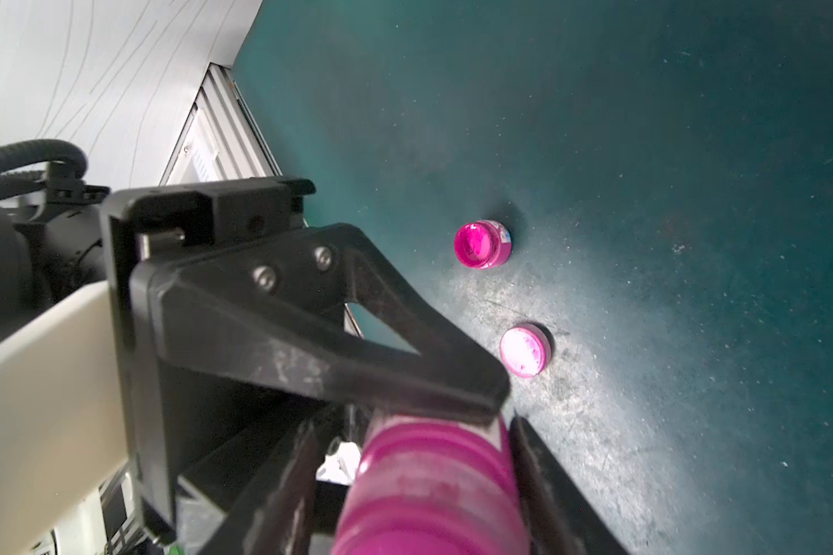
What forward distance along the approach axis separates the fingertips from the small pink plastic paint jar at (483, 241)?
6.8 in
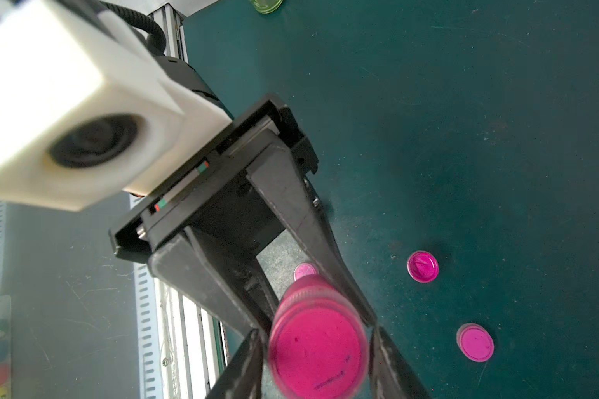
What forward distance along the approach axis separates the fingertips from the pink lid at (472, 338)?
5.1 in
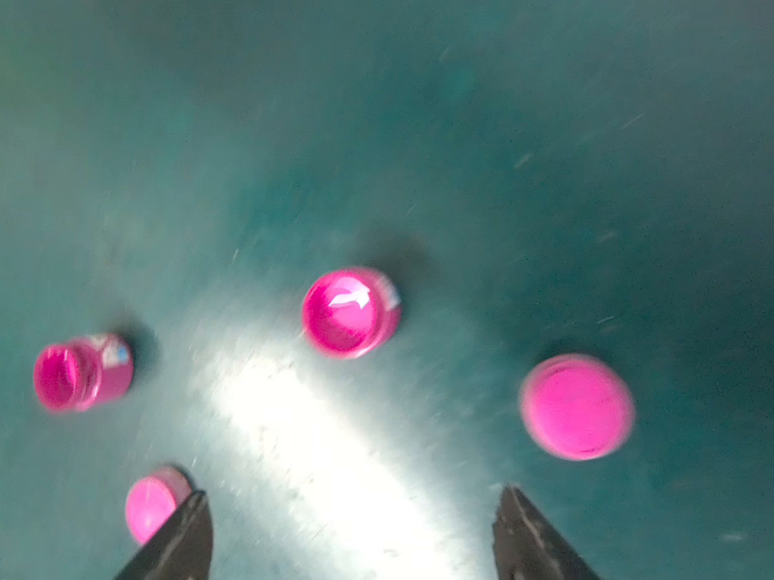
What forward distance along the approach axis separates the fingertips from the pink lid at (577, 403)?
2.2 in
